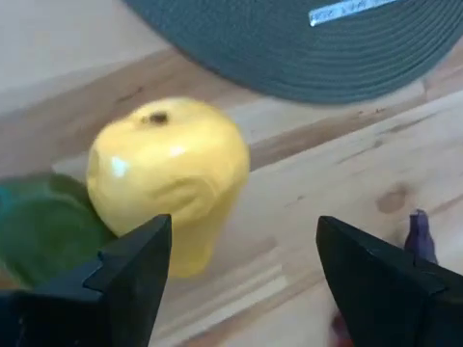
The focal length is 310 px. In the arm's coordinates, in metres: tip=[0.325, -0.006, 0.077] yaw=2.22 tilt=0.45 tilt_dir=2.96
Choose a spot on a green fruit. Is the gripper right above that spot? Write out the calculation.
Green fruit: at (37, 228)
Going straight down, the gripper lands at: (217, 214)
Error right in the picture ~ -0.078 m
Error up in the picture ~ -0.005 m
Picture right, in the arm's axes = (cos(yaw), sin(yaw)) = (cos(2.22), sin(2.22)) = (-0.605, 0.797)
Picture up, in the arm's axes = (-sin(yaw), cos(yaw)) = (-0.797, -0.605)
Move = error right * picture right + error up * picture up = -0.078 * (-0.605, 0.797) + (-0.005) * (-0.797, -0.605) = (0.051, -0.059) m
Goal = tip + move = (0.325, -0.006) + (0.051, -0.059) = (0.376, -0.065) m
Distance to move = sqrt(0.051**2 + (-0.059)**2) = 0.078 m
Lined up (within 0.02 m)? 0.078 >= 0.02, so no
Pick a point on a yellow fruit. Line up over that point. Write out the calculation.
Yellow fruit: at (168, 180)
Going straight down, the gripper lands at: (217, 214)
Error right in the picture ~ -0.023 m
Error up in the picture ~ 0.016 m
Picture right, in the arm's axes = (cos(yaw), sin(yaw)) = (cos(2.22), sin(2.22)) = (-0.605, 0.797)
Picture up, in the arm's axes = (-sin(yaw), cos(yaw)) = (-0.797, -0.605)
Move = error right * picture right + error up * picture up = -0.023 * (-0.605, 0.797) + 0.016 * (-0.797, -0.605) = (0.001, -0.028) m
Goal = tip + move = (0.325, -0.006) + (0.001, -0.028) = (0.326, -0.034) m
Distance to move = sqrt(0.001**2 + (-0.028)**2) = 0.028 m
Lined up already (within 0.02 m)? 0.028 >= 0.02, so no
